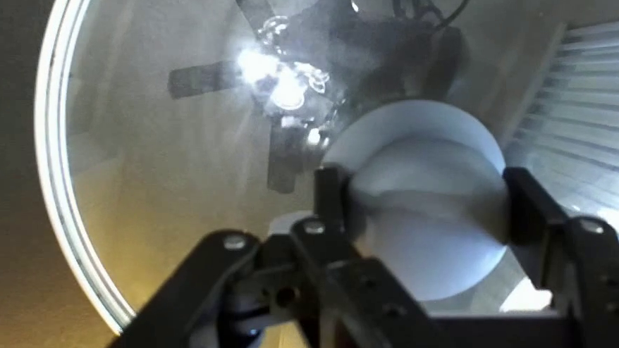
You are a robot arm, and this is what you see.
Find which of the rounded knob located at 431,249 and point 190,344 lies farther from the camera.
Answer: the rounded knob located at 431,249
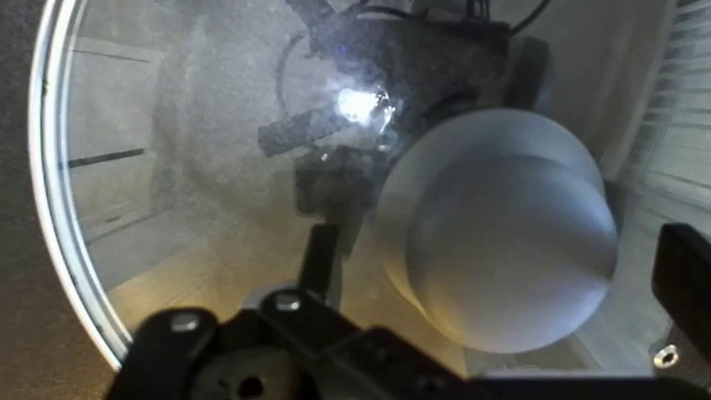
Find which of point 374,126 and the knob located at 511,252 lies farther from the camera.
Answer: point 374,126
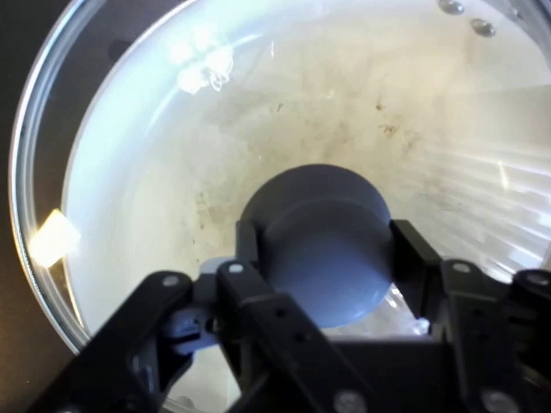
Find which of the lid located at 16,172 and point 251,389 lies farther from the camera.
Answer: the lid located at 16,172
